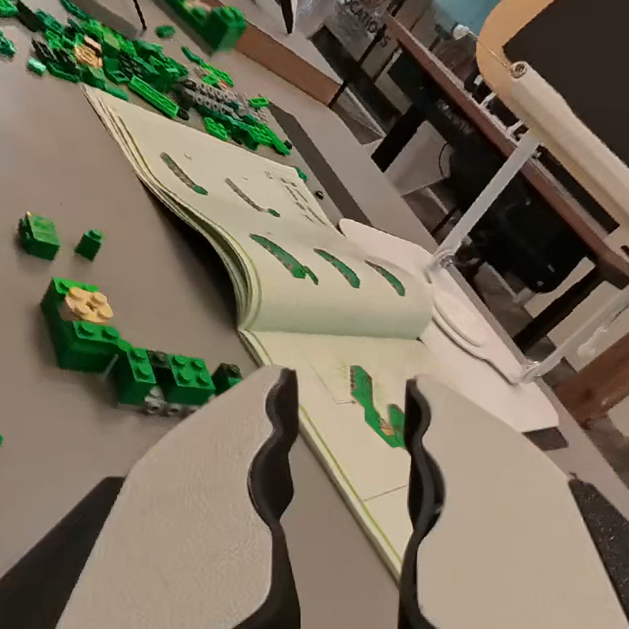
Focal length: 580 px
> Please report the distance between the lens and the booklet at 280,284. Use cm.
Around 29.7 centimeters
> Estimate the camera's range to point 210,272. Use cm.
Around 31.2 centimeters
> Is point 607,318 nearer the camera than point 250,309 is? (Y/N)
N
